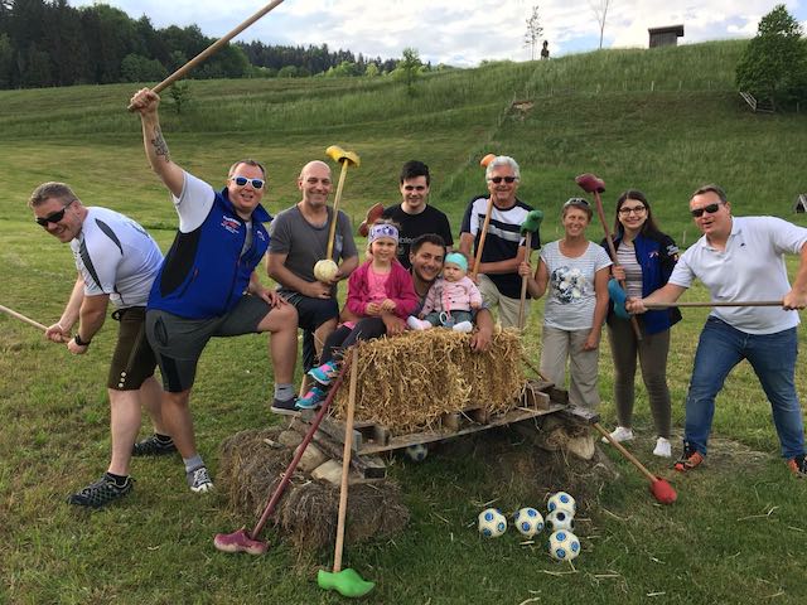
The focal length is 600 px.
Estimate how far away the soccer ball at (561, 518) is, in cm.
434.4
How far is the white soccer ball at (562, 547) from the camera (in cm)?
403.9
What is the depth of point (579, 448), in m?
4.902
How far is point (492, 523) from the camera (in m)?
4.266
